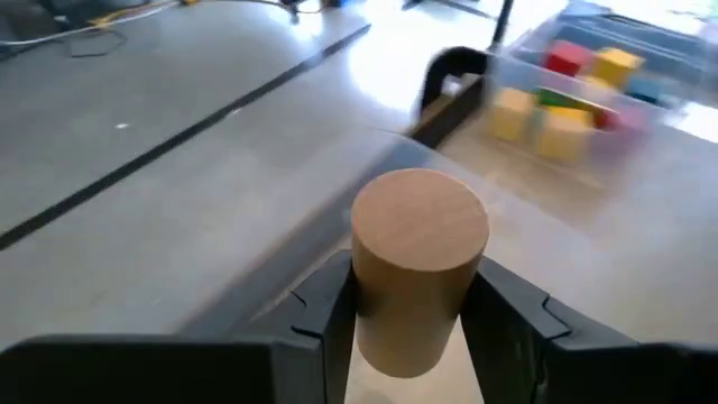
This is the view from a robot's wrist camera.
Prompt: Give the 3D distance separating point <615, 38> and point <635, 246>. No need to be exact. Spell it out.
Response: Two hundred forty-one millimetres

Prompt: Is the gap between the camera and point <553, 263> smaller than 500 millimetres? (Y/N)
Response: Y

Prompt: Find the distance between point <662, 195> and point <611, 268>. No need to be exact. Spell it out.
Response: Ninety-four millimetres

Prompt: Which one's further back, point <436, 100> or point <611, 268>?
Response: Point <436, 100>

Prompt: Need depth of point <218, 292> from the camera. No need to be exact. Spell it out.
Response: Two hundred three millimetres

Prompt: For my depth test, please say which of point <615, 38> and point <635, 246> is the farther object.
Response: Point <615, 38>

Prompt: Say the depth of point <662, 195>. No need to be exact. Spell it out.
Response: Two hundred eighty-four millimetres

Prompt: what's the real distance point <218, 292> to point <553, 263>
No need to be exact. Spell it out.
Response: Two hundred fifteen millimetres

